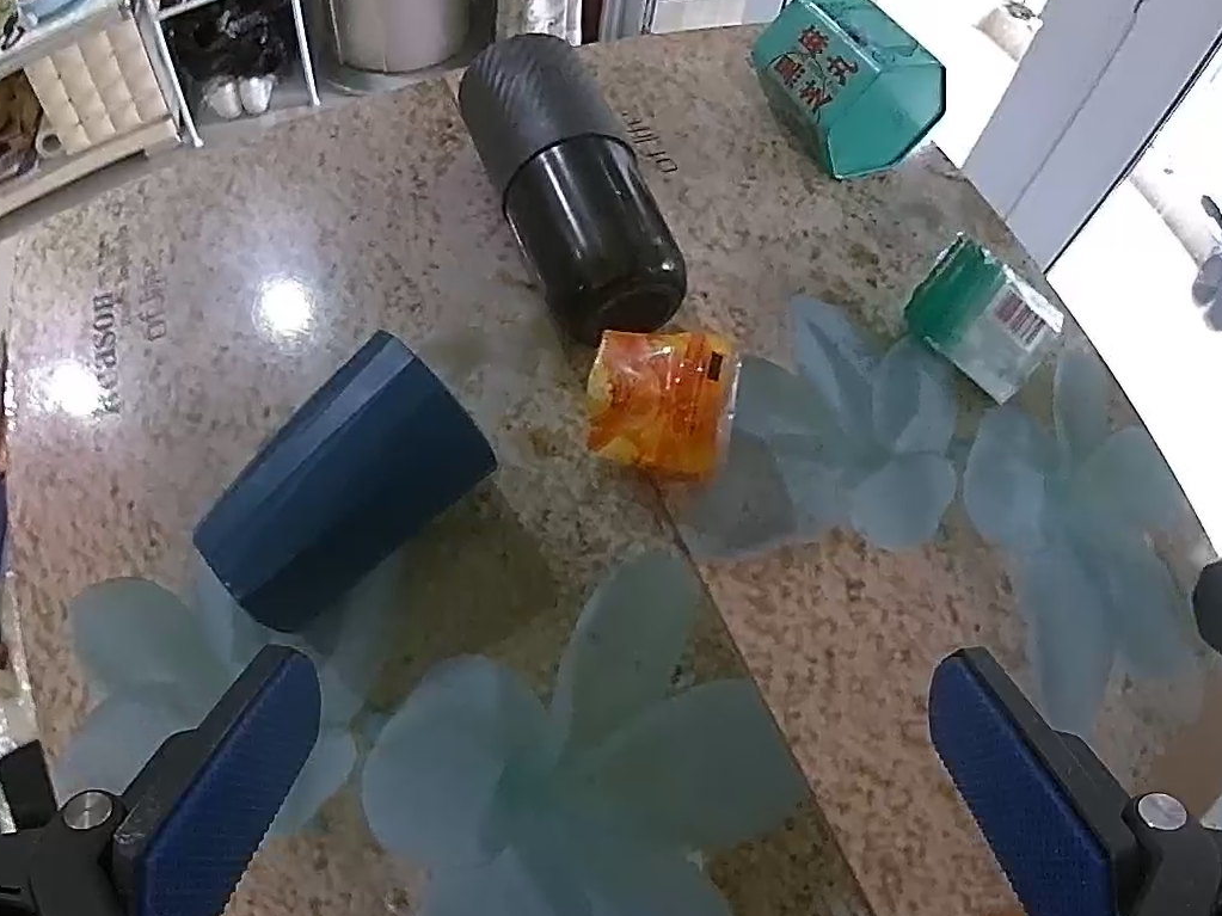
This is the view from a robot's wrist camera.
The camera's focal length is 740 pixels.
If a robot that mixes up left and right were told to grab the one on the left in this view, which of the green lid or the dark blue cup would it grab?
the green lid
Would moving the dark blue cup a bit to the right, as the camera sees it, bring it sideways closer to the orange jar?
yes
Which way would a fan aimed from the green lid at the orange jar push the air, right or left as seen by the camera?
left
